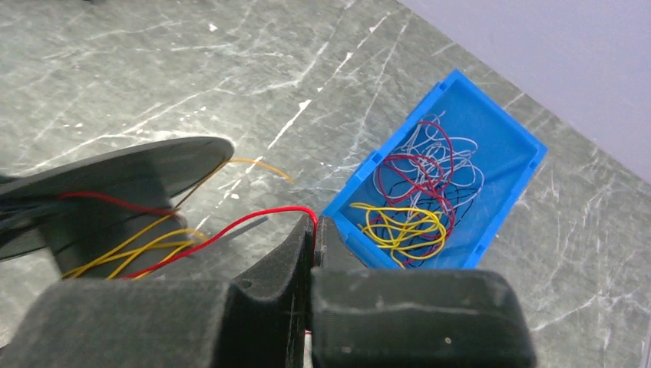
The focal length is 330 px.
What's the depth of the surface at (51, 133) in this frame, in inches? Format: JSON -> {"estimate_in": 15.3}
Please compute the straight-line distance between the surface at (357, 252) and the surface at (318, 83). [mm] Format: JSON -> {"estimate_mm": 256}
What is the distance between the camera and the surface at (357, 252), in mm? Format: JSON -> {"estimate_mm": 390}
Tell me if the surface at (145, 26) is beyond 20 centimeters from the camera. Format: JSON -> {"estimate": true}
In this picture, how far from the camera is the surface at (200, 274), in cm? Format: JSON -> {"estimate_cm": 37.7}
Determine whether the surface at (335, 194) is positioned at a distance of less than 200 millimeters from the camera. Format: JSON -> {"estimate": false}
